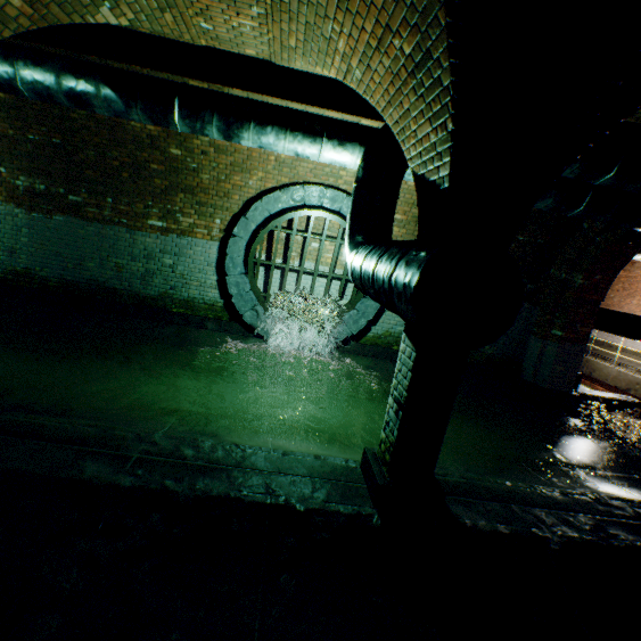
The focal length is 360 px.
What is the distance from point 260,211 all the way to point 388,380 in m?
4.41

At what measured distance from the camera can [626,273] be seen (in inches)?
697

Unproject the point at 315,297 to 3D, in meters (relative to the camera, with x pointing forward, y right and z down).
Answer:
(8.06, -0.12, -0.51)

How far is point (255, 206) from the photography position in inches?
281

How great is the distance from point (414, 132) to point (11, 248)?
8.26 m

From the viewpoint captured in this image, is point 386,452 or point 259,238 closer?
point 386,452

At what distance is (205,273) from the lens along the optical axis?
303 inches

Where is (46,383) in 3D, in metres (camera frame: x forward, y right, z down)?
(5.19, -3.99, 0.91)

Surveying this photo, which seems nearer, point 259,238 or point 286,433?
point 286,433

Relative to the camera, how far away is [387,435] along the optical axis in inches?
142

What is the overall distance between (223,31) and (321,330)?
213 inches

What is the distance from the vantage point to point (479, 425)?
7.01 metres

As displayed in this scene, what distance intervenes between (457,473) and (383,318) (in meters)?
4.18

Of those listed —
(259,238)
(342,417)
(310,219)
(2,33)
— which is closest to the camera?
(2,33)

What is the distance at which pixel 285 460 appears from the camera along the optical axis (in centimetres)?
377

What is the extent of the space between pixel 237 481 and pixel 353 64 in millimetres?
4080

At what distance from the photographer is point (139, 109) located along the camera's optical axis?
465 centimetres

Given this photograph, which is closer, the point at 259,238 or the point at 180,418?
the point at 180,418

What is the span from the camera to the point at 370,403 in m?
6.94

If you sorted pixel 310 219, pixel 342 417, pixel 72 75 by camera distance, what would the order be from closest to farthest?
pixel 72 75 → pixel 342 417 → pixel 310 219

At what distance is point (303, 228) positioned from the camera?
25.1 ft

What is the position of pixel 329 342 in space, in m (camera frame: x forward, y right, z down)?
(8.00, 0.18, 0.47)

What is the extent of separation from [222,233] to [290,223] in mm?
1456
